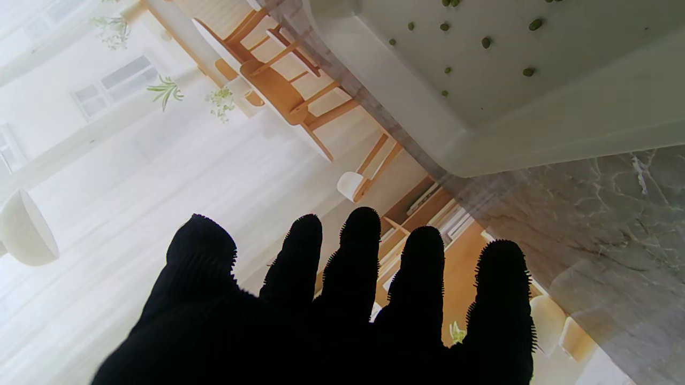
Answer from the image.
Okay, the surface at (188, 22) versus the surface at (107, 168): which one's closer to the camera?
The surface at (107, 168)
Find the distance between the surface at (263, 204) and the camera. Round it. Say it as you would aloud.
Forty-eight centimetres
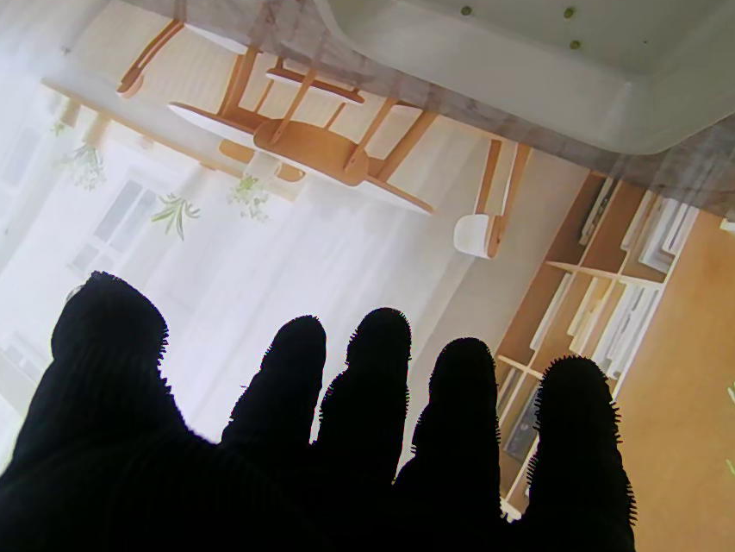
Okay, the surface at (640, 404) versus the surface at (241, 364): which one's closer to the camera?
The surface at (640, 404)
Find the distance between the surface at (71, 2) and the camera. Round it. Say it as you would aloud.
Seventy-one centimetres
